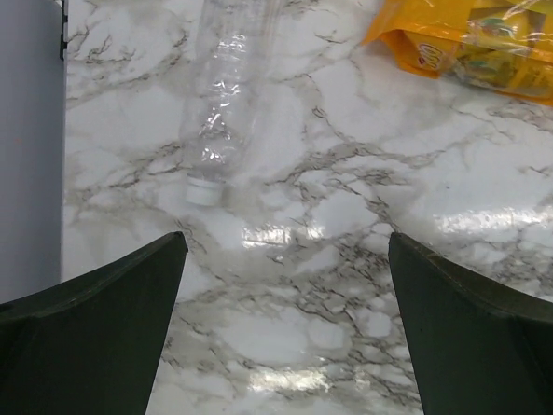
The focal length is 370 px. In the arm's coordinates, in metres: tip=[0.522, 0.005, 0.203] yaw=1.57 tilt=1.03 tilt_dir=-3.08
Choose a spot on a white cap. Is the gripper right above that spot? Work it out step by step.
White cap: at (203, 193)
Spot straight below the gripper: (313, 248)
Offset right in the picture: about -0.087 m
Offset up in the picture: about 0.044 m
Picture right, in the arm's axes = (cos(yaw), sin(yaw)) = (cos(1.57), sin(1.57)) = (0.001, 1.000)
Picture up, in the arm's axes = (-sin(yaw), cos(yaw)) = (-1.000, 0.001)
Move = offset right * picture right + offset up * picture up = -0.087 * (0.001, 1.000) + 0.044 * (-1.000, 0.001) = (-0.044, -0.087) m
New position = tip + move = (0.522, 0.005) + (-0.044, -0.087) = (0.478, -0.082) m
Length of the move = sqrt((-0.044)^2 + (-0.087)^2) = 0.097 m
Lined up (within 0.02 m)? 0.097 >= 0.02, so no
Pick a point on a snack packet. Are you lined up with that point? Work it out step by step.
Snack packet: at (510, 30)
Spot straight below the gripper: (313, 248)
Offset right in the picture: about 0.148 m
Offset up in the picture: about 0.153 m
Picture right, in the arm's axes = (cos(yaw), sin(yaw)) = (cos(1.57), sin(1.57)) = (0.001, 1.000)
Picture up, in the arm's axes = (-sin(yaw), cos(yaw)) = (-1.000, 0.001)
Move = offset right * picture right + offset up * picture up = 0.148 * (0.001, 1.000) + 0.153 * (-1.000, 0.001) = (-0.153, 0.148) m
New position = tip + move = (0.522, 0.005) + (-0.153, 0.148) = (0.369, 0.153) m
Length of the move = sqrt((-0.153)^2 + 0.148^2) = 0.213 m
Lined up (within 0.02 m)? 0.213 >= 0.02, so no
